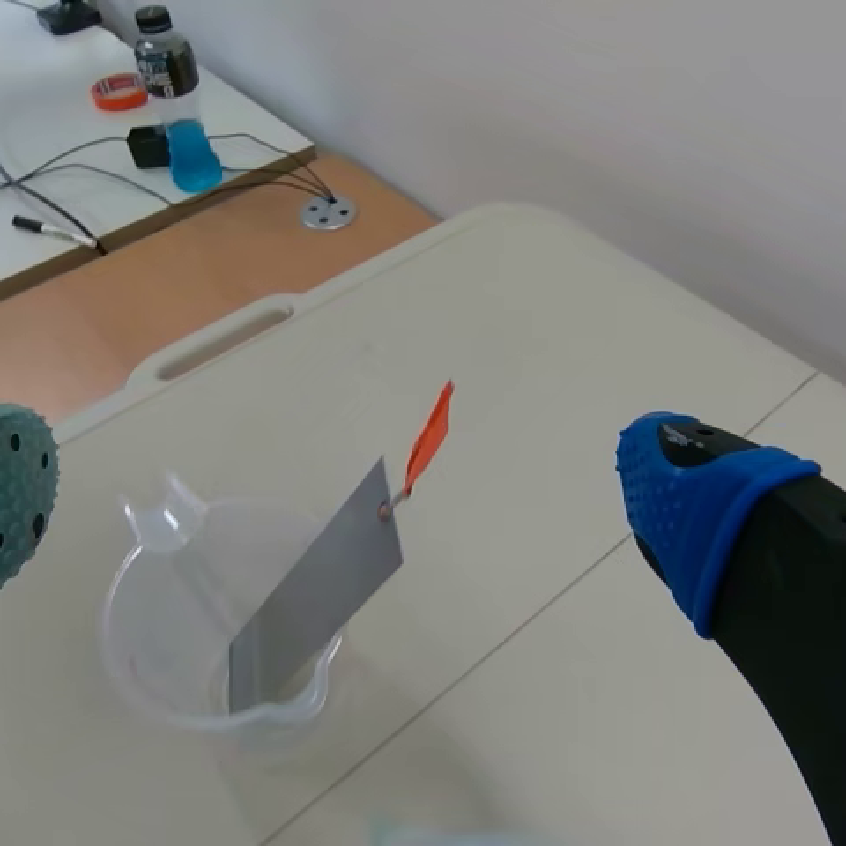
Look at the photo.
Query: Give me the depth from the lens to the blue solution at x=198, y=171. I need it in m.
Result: That's 0.941 meters.
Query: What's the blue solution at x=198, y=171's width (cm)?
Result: I'd estimate 6.2 centimeters.
